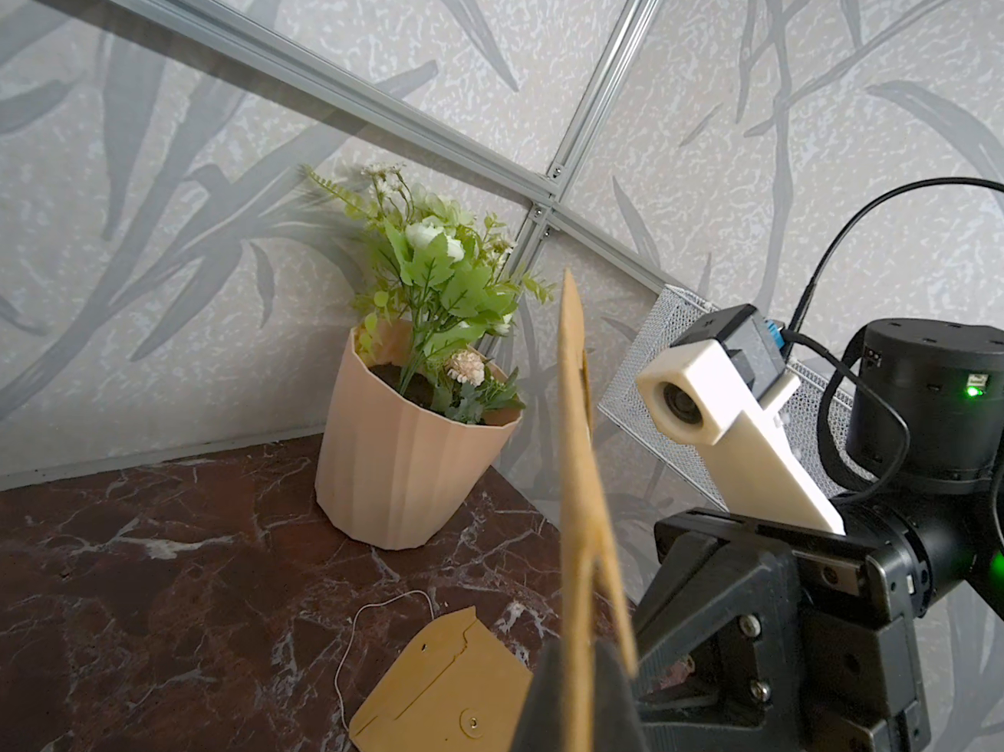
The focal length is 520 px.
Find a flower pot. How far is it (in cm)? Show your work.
Position in the image: (401, 464)
Opposite edges: (327, 421), (470, 490)
Span in pixels = √((470 − 327)² + (490 − 421)²) = 159 px
Actual span ≈ 16.1 cm
Distance = focal length × actual span ÷ span in pixels = 520 × 16.1 ÷ 159 = 52.7 cm
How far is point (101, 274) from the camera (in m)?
0.43
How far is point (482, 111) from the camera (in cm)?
64.9
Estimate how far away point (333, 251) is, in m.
0.59
